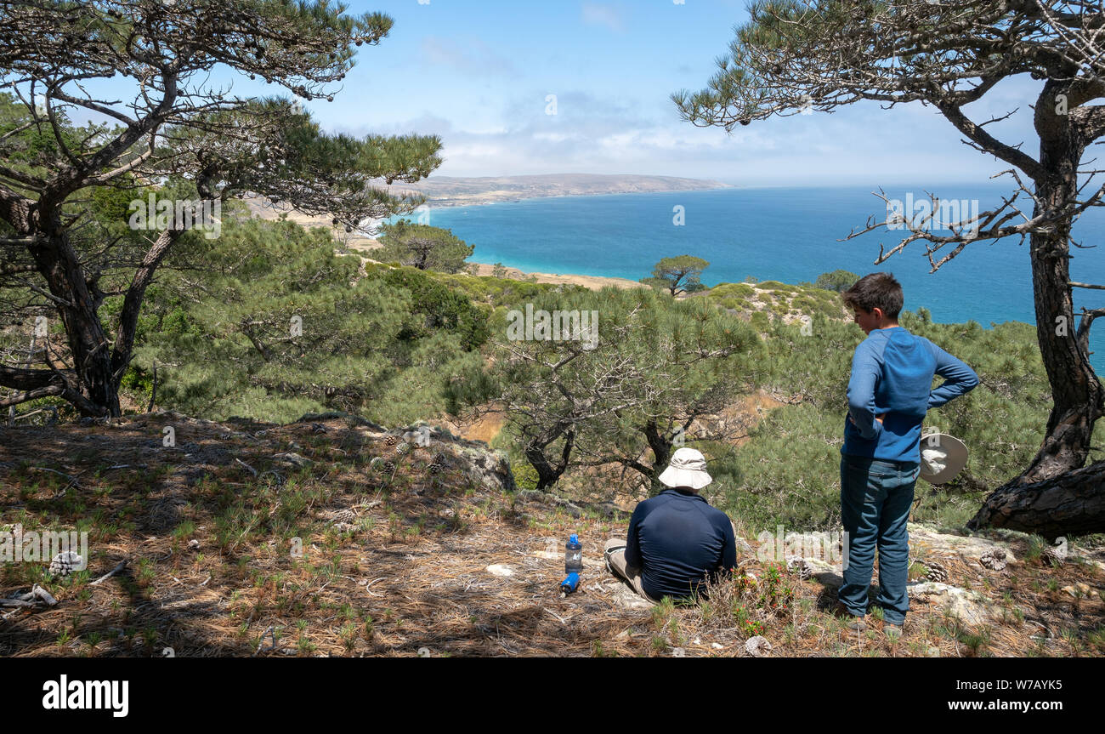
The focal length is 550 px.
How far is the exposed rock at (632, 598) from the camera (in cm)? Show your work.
Edge pixels: (611, 583), (649, 610)
Physical size ≈ 27.2 cm
Size in the image = √((649 − 611)² + (610 − 583)²) = 47 px
Depth = focal length × physical size / size in the image = 550 × 27.2 / 47 = 318.3 cm
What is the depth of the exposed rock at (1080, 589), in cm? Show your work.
Edge pixels: (1060, 589), (1098, 591)
Physical size ≈ 23.2 cm
Size in the image = √((1098 − 1060)² + (591 − 589)²) = 38 px
Depth = focal length × physical size / size in the image = 550 × 23.2 / 38 = 335.8 cm
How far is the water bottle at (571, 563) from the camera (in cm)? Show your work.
Edge pixels: (576, 532), (569, 593)
Physical size ≈ 39.4 cm
Size in the image = √((576 − 569)² + (593 − 532)²) = 61 px
Depth = focal length × physical size / size in the image = 550 × 39.4 / 61 = 355.2 cm
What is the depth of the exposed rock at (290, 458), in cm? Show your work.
Edge pixels: (277, 453), (310, 464)
Physical size ≈ 32.5 cm
Size in the image = √((310 − 277)² + (464 − 453)²) = 35 px
Depth = focal length × physical size / size in the image = 550 × 32.5 / 35 = 510.7 cm
